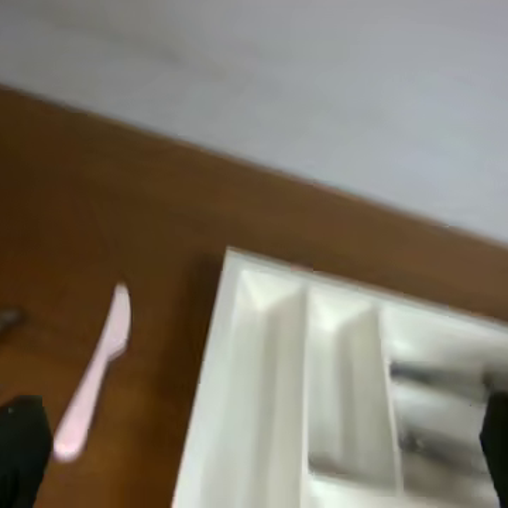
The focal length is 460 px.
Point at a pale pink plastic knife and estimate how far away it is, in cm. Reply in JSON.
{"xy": [72, 432], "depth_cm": 36.2}
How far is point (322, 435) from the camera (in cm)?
42.4
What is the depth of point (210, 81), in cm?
64.3
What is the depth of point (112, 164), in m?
0.615
